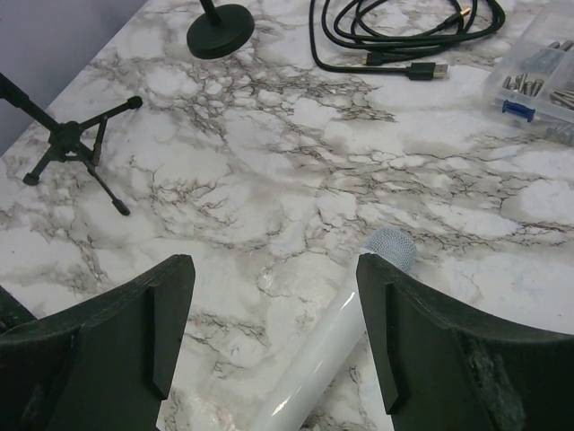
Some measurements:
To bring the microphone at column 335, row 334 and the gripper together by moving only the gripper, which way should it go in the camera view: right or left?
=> Right.
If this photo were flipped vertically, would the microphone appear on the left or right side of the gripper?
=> Right.
